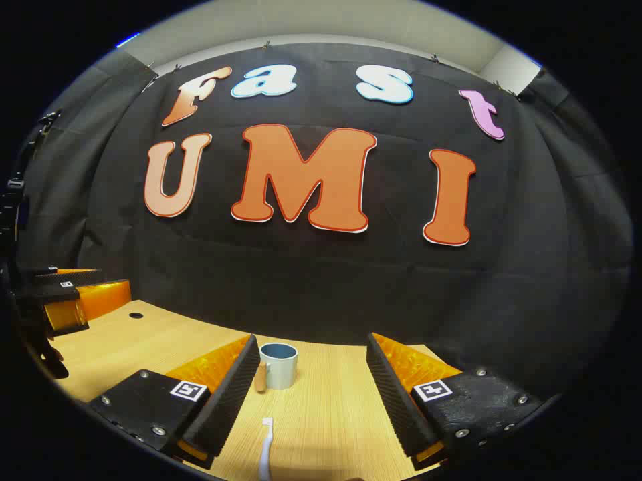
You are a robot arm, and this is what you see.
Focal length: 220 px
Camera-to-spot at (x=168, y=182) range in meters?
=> It's about 0.536 m away.
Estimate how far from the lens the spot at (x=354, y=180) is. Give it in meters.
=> Depth: 0.501 m.
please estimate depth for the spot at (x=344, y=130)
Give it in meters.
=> Looks like 0.489 m.
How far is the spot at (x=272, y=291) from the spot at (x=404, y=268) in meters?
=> About 0.363 m apart.
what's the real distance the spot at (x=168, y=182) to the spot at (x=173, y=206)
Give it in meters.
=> Roughly 0.100 m.
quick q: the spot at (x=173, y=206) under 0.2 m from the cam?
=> no
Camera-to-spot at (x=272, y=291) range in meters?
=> Approximately 0.558 m.
